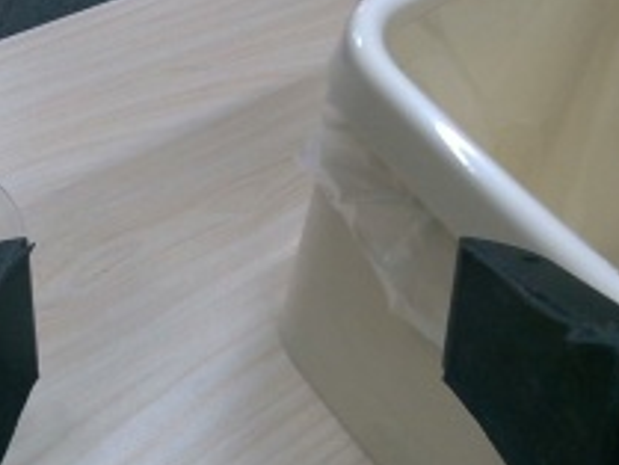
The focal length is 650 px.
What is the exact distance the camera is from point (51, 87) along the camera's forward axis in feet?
1.10

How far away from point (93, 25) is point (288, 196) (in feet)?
0.55

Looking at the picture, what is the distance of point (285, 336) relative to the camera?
270 mm

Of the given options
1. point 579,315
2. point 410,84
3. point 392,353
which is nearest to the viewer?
point 579,315

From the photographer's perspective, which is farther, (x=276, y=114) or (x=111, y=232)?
(x=276, y=114)

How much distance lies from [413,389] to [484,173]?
0.299 ft

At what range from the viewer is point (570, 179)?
0.30 m

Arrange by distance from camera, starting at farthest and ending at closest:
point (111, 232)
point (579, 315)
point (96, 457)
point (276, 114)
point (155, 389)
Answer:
1. point (276, 114)
2. point (111, 232)
3. point (155, 389)
4. point (96, 457)
5. point (579, 315)

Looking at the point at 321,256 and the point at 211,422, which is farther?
the point at 211,422

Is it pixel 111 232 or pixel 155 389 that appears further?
pixel 111 232

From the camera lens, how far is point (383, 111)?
15.1 centimetres

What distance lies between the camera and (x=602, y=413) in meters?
0.08

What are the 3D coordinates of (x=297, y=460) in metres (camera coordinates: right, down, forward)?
(-0.005, 0.088, 0.249)

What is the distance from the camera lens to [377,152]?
0.16 meters

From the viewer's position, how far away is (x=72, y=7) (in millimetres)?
1340

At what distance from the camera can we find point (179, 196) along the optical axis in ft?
1.02

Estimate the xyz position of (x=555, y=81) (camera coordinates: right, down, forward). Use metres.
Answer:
(0.096, -0.060, 0.277)

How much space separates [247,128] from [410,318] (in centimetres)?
20.1

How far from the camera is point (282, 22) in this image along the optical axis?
0.40 m

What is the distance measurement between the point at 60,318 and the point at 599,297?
0.732 feet

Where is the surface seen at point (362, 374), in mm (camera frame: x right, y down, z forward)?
(17, 49, 228)

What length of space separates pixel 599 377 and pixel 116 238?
0.24m

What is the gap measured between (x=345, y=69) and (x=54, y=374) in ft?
0.56
